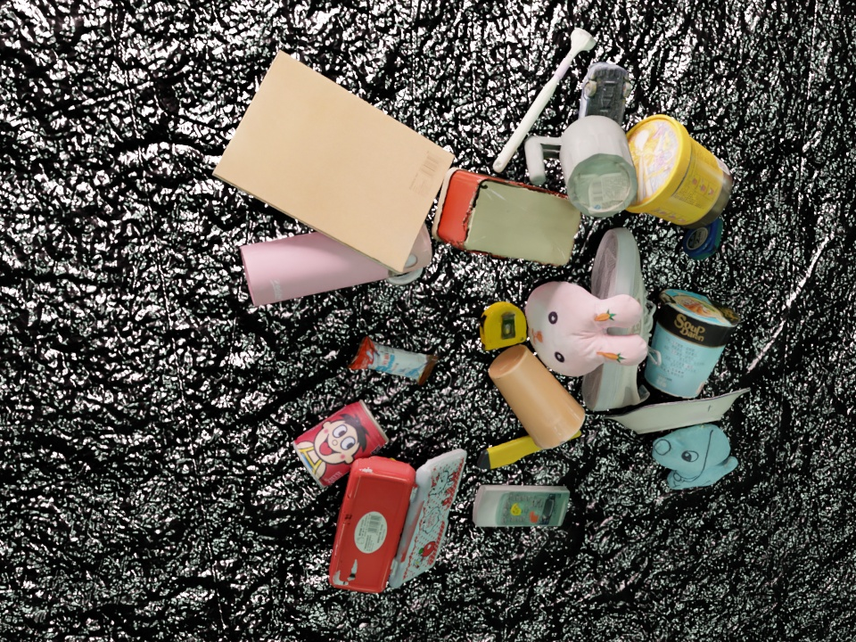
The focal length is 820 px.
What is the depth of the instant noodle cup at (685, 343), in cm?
109.1
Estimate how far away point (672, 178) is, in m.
0.941
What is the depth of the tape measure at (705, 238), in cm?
107.5
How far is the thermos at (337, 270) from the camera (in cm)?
89.5
